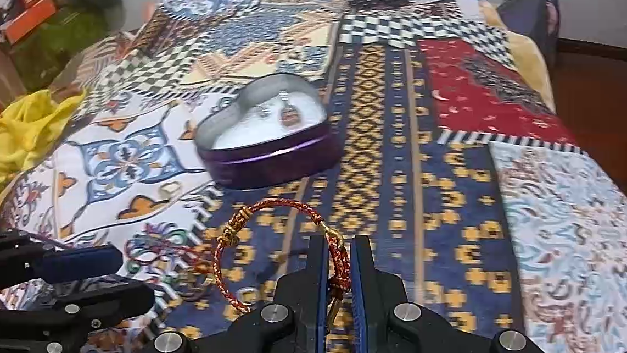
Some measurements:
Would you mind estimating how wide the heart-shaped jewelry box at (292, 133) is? 0.089 m.
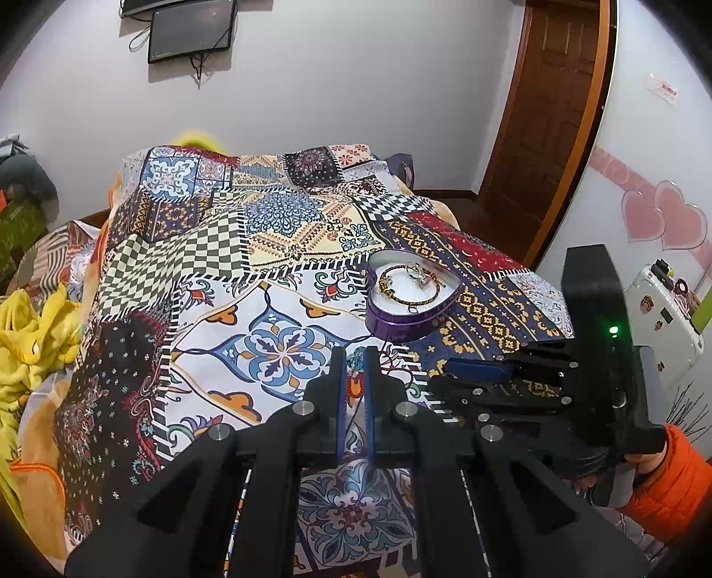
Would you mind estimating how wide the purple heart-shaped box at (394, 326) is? 0.086 m.
